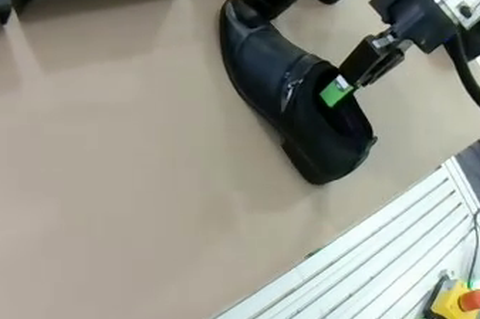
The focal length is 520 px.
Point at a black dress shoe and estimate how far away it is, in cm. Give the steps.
Position in the image: (279, 78)
Opposite edges: (256, 111), (321, 61)
Span in pixels = sqrt((321 - 256)^2 + (111 - 61)^2) = 82 px
Actual span ≈ 10.1 cm
Distance from the camera = focal length * actual span / span in pixels = 520 * 10.1 / 82 = 64.0 cm
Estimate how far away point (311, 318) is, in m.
0.751
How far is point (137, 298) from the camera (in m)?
0.483
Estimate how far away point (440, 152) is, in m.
0.821
